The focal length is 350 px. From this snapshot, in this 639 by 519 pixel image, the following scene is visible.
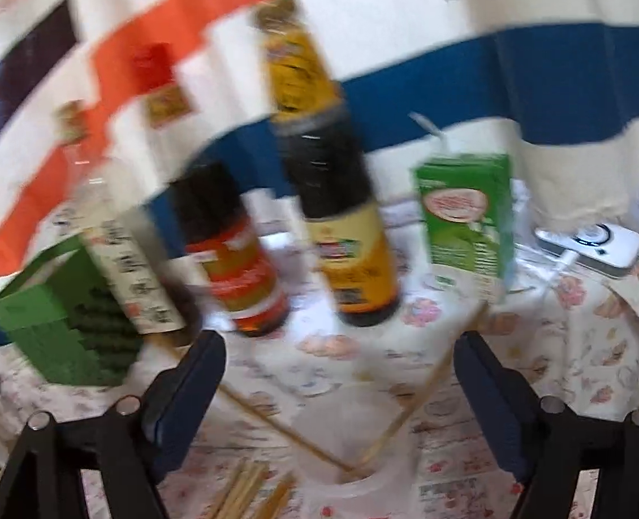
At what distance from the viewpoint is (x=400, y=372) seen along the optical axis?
0.265 meters

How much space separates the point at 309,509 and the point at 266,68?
0.372 metres

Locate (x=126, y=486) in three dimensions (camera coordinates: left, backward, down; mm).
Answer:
(39, -50, 45)

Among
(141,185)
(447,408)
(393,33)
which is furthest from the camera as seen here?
(447,408)

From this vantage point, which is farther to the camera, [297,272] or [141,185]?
[297,272]

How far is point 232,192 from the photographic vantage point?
0.255 metres

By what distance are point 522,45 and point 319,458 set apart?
29.4 cm

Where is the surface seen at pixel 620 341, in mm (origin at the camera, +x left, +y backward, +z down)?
(-301, -244, 89)

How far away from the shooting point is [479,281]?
0.795 feet

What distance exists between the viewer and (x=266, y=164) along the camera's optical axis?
25.3 cm

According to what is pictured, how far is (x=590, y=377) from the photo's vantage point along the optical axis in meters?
0.267

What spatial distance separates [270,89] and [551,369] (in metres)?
0.337

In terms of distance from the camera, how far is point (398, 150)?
25.3 centimetres

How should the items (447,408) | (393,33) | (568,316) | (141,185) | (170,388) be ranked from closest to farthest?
(170,388) → (393,33) → (568,316) → (141,185) → (447,408)

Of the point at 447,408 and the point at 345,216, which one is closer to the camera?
the point at 345,216

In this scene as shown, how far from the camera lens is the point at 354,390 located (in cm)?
28.2

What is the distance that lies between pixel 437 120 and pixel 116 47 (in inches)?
10.53

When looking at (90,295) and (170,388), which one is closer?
(170,388)

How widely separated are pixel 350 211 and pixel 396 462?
175 mm

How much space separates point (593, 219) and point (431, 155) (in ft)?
0.428

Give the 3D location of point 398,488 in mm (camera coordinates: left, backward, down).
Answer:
(-61, -233, 188)

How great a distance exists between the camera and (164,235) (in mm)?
299

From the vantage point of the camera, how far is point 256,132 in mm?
237
